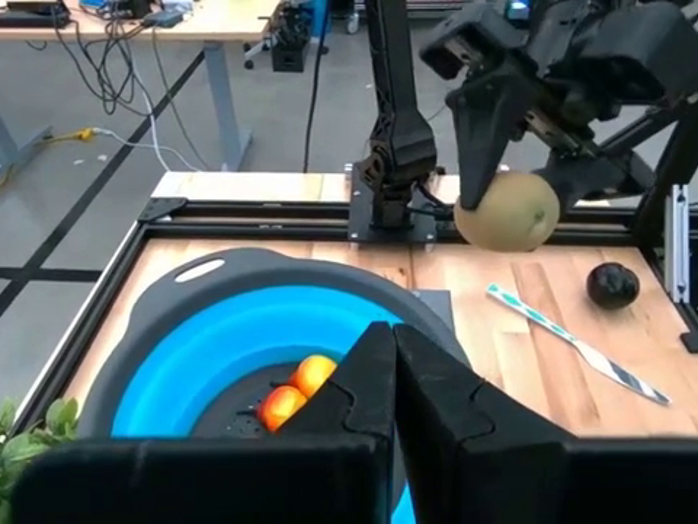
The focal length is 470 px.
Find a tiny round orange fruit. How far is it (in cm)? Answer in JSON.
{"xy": [285, 399], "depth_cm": 30.2}
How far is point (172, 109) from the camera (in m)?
2.906
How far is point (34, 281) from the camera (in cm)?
184.8
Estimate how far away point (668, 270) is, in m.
0.619
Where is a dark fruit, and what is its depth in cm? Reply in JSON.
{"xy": [612, 283], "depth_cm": 56.5}
